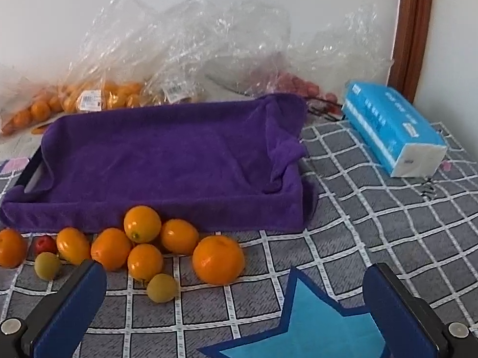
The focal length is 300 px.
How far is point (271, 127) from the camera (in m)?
0.379
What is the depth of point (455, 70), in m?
0.442
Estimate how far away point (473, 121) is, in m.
0.419
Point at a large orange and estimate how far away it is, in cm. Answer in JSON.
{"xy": [217, 259], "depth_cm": 23.2}
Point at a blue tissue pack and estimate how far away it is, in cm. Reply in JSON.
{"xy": [410, 149], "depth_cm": 31.1}
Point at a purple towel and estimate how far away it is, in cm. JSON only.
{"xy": [211, 165], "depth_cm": 36.4}
